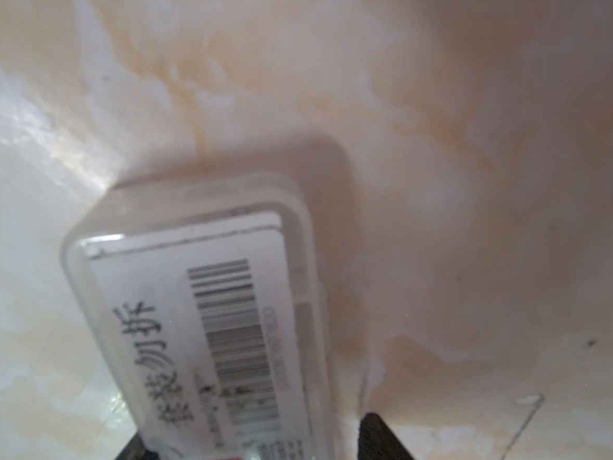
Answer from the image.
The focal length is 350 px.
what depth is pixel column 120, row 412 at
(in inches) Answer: The z-distance from the camera to pixel column 120, row 412 is 3.4 inches.
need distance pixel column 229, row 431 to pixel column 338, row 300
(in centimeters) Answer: The straight-line distance between pixel column 229, row 431 and pixel column 338, row 300 is 3.5 centimeters.
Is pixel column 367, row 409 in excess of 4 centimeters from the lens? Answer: yep
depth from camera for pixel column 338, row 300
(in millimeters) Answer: The camera is separated from pixel column 338, row 300 by 83 millimeters.
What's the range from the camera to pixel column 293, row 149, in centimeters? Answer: The camera is separated from pixel column 293, row 149 by 6.7 centimeters.
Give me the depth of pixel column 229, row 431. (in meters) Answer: Measured from the camera, pixel column 229, row 431 is 0.071 meters away.
